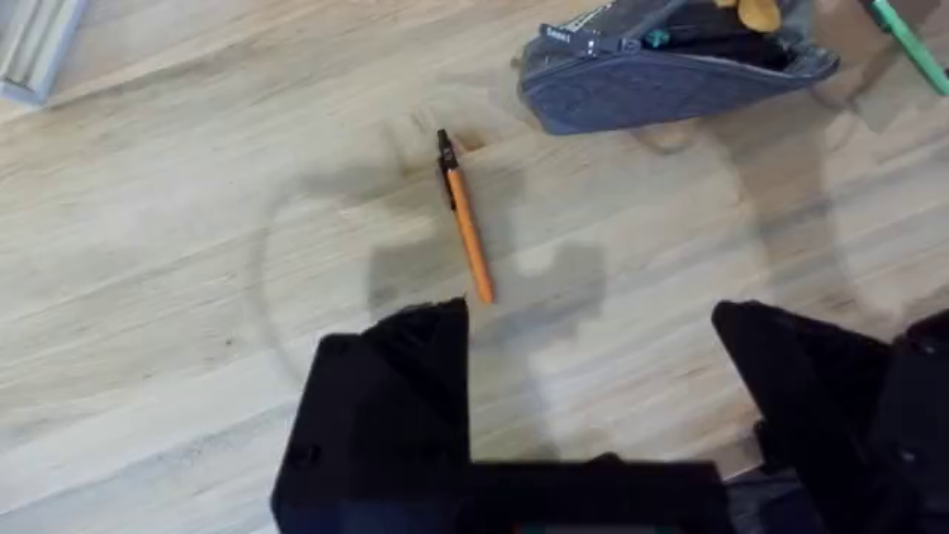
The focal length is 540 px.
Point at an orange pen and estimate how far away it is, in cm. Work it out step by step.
Pixel: (447, 160)
Endpoints: (440, 131), (487, 302)
Size in the image = √((487 − 440)² + (302 − 131)²) = 177 px
True size ≈ 14.2 cm
Depth = focal length × true size ÷ size in the image = 540 × 14.2 ÷ 177 = 43.3 cm
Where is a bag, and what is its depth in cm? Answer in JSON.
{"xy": [650, 61], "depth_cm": 36.1}
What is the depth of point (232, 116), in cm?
41.7
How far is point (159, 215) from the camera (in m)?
0.417
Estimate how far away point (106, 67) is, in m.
0.403
